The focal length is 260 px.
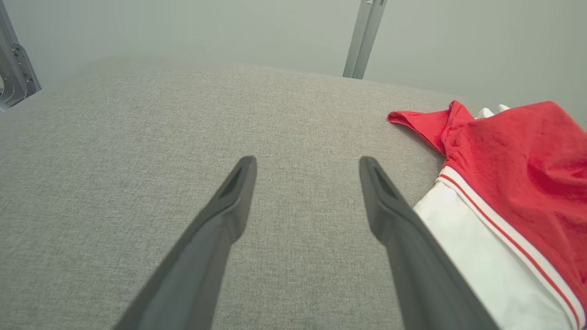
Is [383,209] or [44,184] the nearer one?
[383,209]

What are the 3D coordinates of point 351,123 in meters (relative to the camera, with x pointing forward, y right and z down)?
(0.321, 0.073, -0.053)

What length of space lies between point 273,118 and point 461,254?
228mm

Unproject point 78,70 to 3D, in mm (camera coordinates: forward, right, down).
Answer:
(376, -324, -142)

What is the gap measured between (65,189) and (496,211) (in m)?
0.367

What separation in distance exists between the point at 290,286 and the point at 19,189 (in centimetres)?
22.4

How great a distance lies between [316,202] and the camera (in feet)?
0.739

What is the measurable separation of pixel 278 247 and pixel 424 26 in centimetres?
79.3

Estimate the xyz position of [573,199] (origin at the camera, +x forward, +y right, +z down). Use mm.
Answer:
(214, 249, 32)

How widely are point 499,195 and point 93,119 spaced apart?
41.3 centimetres

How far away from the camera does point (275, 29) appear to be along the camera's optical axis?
0.703m

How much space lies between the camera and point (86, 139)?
0.808 feet

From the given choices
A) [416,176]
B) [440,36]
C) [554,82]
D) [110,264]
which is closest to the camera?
[110,264]

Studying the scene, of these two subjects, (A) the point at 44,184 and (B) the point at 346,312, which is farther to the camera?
(A) the point at 44,184

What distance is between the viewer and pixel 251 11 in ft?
2.208

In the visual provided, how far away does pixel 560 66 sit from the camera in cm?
77.9

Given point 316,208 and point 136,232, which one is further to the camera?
point 316,208

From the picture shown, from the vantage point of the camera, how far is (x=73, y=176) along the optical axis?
0.213 m

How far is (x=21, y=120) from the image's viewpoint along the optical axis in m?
0.265

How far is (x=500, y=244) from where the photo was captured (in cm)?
21.6

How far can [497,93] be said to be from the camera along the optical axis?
844mm

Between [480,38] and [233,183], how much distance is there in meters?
0.948

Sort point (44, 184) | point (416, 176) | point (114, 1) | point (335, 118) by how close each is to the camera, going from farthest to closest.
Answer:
point (114, 1) > point (335, 118) > point (416, 176) > point (44, 184)
